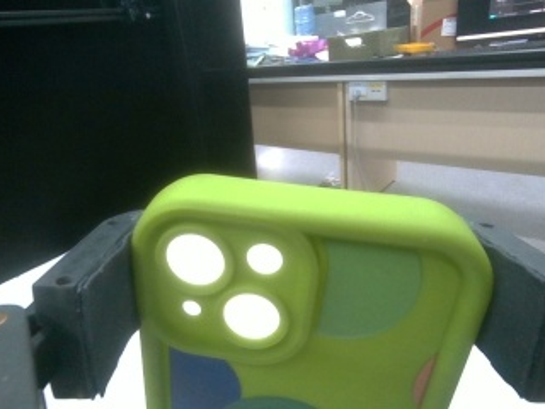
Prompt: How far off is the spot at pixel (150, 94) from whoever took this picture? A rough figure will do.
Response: 140 cm

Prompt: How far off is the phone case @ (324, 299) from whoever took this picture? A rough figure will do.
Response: 8 cm

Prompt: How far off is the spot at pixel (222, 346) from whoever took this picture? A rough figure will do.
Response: 9 cm

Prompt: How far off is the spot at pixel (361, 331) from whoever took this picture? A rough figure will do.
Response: 8 cm

